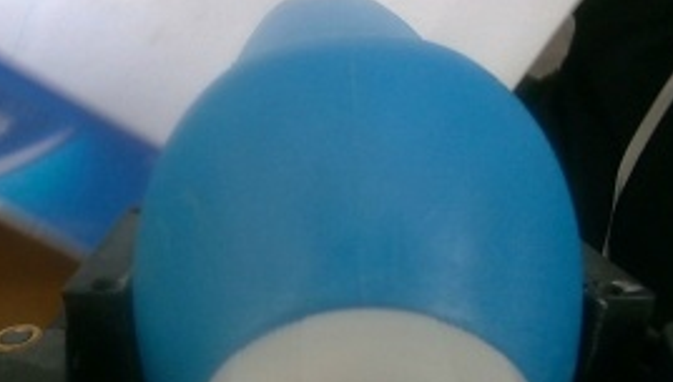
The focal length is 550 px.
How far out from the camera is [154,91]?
355mm

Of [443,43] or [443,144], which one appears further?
[443,43]

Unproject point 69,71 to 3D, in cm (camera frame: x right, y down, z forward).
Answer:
(-17.5, -7.8, 34.3)

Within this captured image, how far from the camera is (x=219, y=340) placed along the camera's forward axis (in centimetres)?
6.5

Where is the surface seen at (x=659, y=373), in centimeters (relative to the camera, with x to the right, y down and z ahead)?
(4.3, 2.4, 7.6)

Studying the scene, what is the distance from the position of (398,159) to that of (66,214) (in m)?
0.210

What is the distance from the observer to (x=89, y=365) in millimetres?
74

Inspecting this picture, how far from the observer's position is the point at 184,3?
0.338m

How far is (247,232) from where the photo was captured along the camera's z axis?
6.7cm

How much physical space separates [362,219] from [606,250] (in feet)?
1.639

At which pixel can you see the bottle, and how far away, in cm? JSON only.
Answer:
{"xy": [360, 204], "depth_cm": 6.7}

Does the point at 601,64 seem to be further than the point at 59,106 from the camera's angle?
Yes

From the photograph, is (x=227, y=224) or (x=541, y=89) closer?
(x=227, y=224)

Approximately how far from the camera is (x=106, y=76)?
0.347 meters

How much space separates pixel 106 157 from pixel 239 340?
0.277m

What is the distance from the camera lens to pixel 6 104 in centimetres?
28.7

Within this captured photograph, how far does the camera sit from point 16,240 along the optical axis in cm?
33.9

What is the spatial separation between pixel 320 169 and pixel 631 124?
0.501 meters
